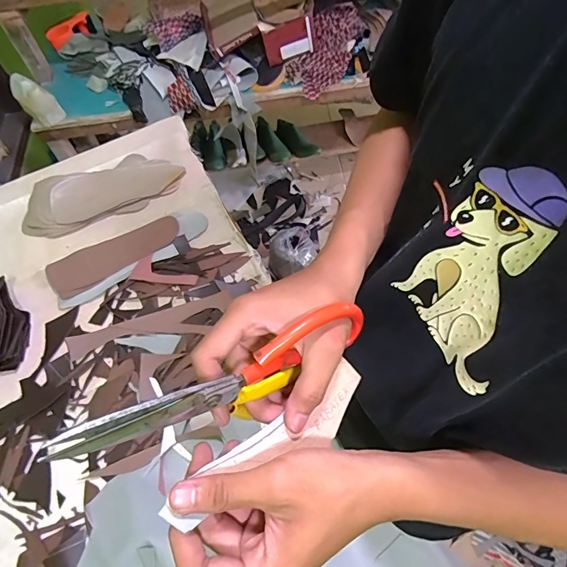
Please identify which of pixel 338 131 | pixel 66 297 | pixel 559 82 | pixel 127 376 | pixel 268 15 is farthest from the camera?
pixel 338 131

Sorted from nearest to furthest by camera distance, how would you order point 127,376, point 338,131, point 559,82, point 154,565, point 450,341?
point 559,82 → point 450,341 → point 154,565 → point 127,376 → point 338,131

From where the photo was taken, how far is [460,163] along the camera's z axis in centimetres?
23.6

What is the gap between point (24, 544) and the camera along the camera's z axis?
1.816 ft

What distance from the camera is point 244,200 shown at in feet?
5.497

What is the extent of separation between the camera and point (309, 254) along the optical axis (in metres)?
1.386

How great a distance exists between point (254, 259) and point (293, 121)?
90.5cm

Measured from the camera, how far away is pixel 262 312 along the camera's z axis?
27.5cm

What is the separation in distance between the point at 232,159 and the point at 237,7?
1.466 feet

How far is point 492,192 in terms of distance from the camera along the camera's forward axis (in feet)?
0.731

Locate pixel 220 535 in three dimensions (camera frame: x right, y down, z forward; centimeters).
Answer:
(-3.9, 15.4, 24.8)

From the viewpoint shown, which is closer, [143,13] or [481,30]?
[481,30]

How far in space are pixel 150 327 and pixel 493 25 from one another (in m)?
0.619

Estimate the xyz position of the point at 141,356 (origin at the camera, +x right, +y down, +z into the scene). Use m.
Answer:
(-0.231, 0.119, 0.661)

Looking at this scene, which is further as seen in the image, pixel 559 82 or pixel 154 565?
pixel 154 565

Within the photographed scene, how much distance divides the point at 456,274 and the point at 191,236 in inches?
23.10

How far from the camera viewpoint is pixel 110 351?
67.4 cm

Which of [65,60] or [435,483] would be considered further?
[65,60]

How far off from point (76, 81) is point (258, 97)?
52.6 centimetres

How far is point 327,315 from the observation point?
0.871 feet

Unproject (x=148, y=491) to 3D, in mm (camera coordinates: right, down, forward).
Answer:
(-188, 291, 567)

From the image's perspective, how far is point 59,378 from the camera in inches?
25.69

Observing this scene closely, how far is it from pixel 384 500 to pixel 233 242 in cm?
58.2
